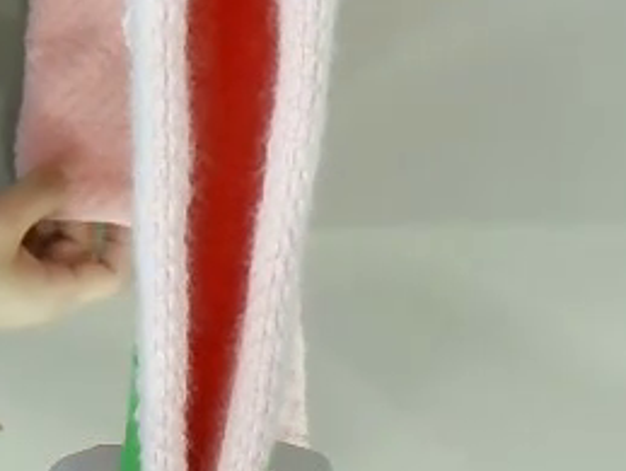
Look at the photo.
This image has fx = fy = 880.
Prompt: How far away does point x=385, y=61 sit from the point where this was shot?
Response: I'd estimate 18.5 inches.

Prompt: Depth estimate for point x=392, y=341, please.
Response: The depth is 20.4 inches.

Prompt: Let me know the depth of point x=433, y=332.
Response: About 20.3 inches.

Prompt: What depth would a depth sensor at the camera report for point x=436, y=274?
Response: It's roughly 19.9 inches from the lens.

